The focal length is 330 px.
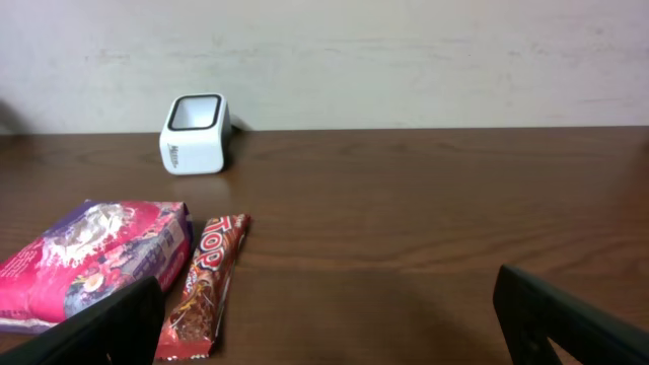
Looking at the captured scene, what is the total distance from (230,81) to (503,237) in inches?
18.63

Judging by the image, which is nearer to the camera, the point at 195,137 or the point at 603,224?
the point at 603,224

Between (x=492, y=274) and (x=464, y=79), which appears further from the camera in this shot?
(x=464, y=79)

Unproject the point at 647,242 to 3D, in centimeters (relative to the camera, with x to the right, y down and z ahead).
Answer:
(33.1, 6.3, 33.1)

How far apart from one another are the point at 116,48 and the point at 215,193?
0.334 m

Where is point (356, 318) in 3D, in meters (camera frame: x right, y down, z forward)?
(0.029, 0.114, 0.271)

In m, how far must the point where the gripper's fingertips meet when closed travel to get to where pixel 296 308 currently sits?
0.203

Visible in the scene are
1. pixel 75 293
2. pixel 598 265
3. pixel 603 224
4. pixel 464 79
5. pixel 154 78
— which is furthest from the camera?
pixel 154 78

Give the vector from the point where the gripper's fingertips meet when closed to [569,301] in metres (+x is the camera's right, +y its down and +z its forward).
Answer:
(0.053, -0.009, -0.025)

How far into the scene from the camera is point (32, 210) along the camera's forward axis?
42.4 centimetres

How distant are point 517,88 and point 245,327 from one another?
544 millimetres

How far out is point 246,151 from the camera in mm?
543

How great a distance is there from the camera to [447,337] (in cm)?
25.4

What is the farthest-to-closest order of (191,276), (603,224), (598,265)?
1. (603,224)
2. (598,265)
3. (191,276)

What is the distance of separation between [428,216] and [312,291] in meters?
0.166

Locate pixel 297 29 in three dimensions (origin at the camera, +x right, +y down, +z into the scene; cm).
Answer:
(-3.8, -23.8, 51.5)

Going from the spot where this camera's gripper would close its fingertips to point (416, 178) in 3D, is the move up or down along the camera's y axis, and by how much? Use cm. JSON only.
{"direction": "up", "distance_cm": 3.8}

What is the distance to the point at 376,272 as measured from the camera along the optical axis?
1.027ft

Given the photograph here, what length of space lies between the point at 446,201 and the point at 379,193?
0.082m

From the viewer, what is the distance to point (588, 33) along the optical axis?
0.489 metres

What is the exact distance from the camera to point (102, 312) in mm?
71

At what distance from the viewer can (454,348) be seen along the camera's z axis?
0.807 ft

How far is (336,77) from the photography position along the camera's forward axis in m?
0.549

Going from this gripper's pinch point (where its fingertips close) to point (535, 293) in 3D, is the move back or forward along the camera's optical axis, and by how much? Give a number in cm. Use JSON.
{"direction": "back", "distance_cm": 1.7}

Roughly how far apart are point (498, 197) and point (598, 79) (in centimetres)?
31.2

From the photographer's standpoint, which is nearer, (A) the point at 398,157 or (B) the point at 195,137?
(B) the point at 195,137

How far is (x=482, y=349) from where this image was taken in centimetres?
24.4
